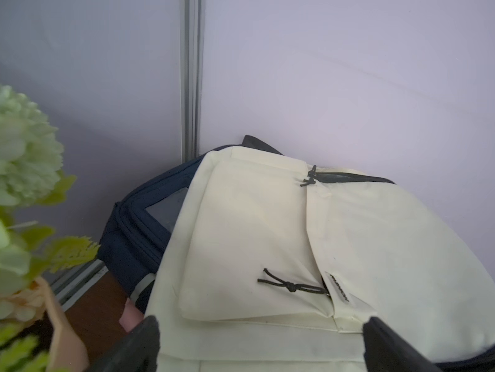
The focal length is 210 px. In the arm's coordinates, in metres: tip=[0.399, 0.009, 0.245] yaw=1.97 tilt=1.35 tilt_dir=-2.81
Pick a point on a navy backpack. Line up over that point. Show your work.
Navy backpack: pixel (136, 232)
Spot straight below the gripper: (222, 369)
Error right in the image: about -0.122 m
Error up in the image: about 0.134 m
Image right, in the arm's axes = (cos(yaw), sin(yaw)) = (cos(1.97), sin(1.97)) = (-0.389, 0.921)
Image up, in the arm's axes = (-sin(yaw), cos(yaw)) = (-0.921, -0.389)
Move = error right * image right + error up * image up = -0.122 * (-0.389, 0.921) + 0.134 * (-0.921, -0.389) = (-0.076, -0.164) m
New position = tip + move = (0.399, 0.009) + (-0.076, -0.164) = (0.323, -0.155) m
Length of the move = sqrt((-0.076)^2 + (-0.164)^2) = 0.181 m
Already lined up (within 0.02 m)? 0.181 >= 0.02, so no
